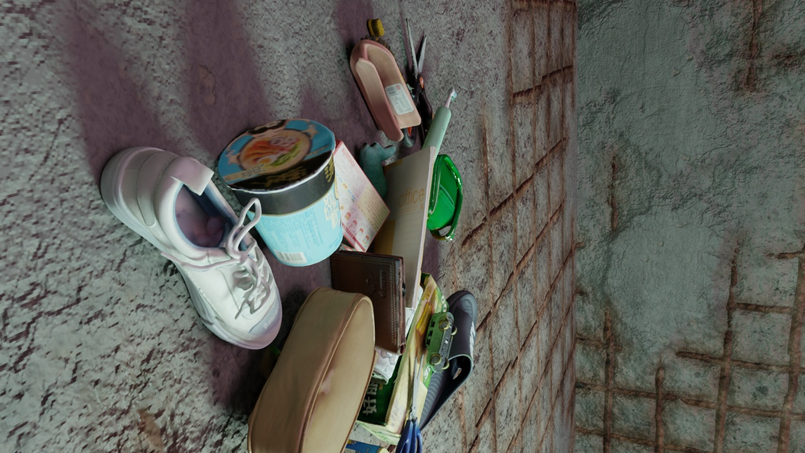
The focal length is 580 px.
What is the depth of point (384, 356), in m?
0.78
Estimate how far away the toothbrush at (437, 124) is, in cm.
93.4
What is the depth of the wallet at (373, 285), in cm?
72.2
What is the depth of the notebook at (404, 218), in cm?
77.6
